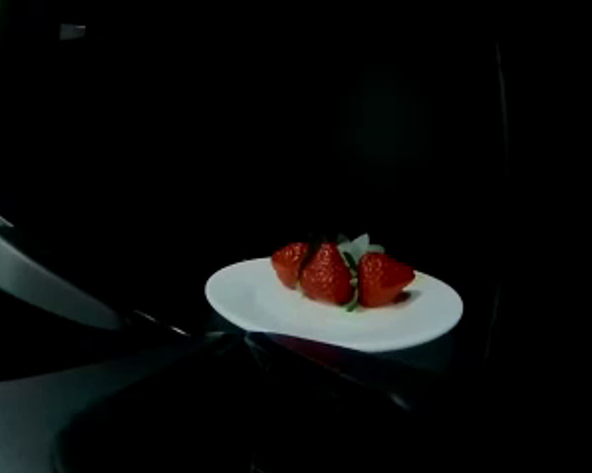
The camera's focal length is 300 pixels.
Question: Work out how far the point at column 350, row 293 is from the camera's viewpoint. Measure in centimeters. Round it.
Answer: About 17 centimeters

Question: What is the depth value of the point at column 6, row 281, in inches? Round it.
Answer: About 4 inches

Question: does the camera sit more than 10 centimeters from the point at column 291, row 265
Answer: Yes

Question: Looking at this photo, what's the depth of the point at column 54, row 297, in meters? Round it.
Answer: About 0.10 meters

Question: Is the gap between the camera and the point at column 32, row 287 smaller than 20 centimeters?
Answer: Yes

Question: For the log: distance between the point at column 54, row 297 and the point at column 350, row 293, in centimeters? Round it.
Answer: About 15 centimeters

